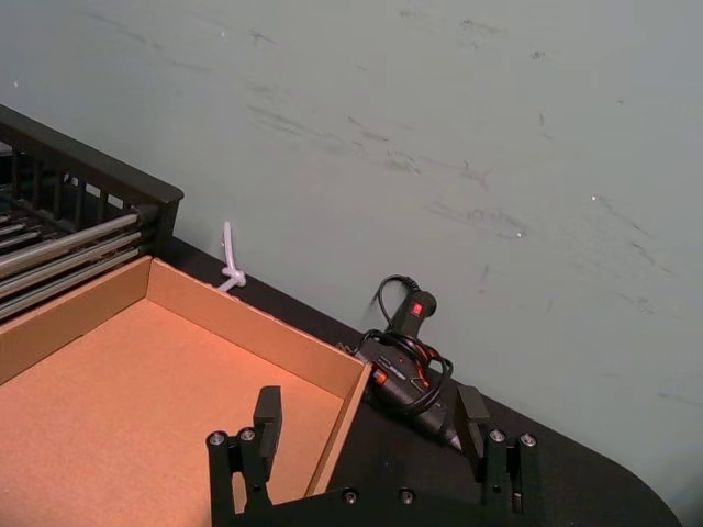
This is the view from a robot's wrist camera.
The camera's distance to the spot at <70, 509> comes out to 21.1 cm.
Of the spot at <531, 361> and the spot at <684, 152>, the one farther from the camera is the spot at <531, 361>.
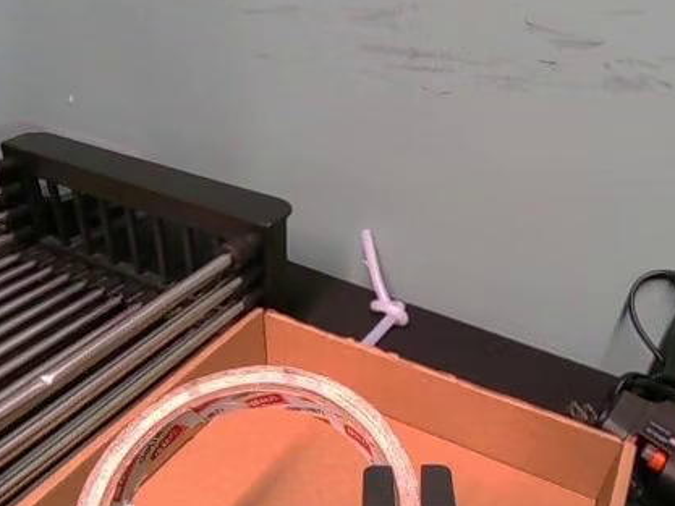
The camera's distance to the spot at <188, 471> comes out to 29.9 cm.
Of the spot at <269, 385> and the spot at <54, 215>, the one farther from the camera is the spot at <54, 215>.
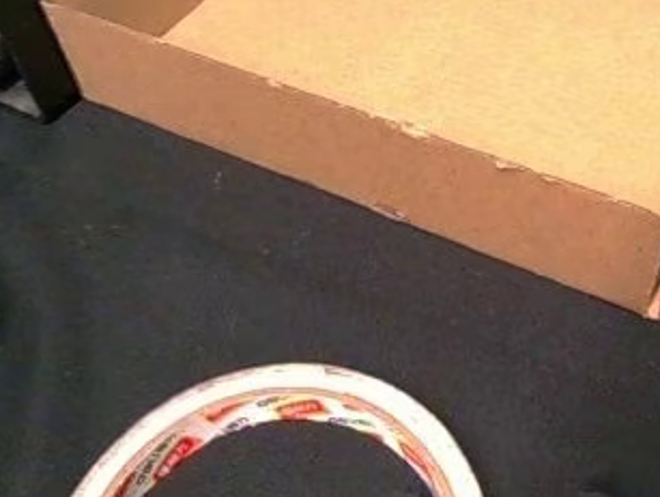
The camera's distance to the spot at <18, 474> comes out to 20.8 cm.
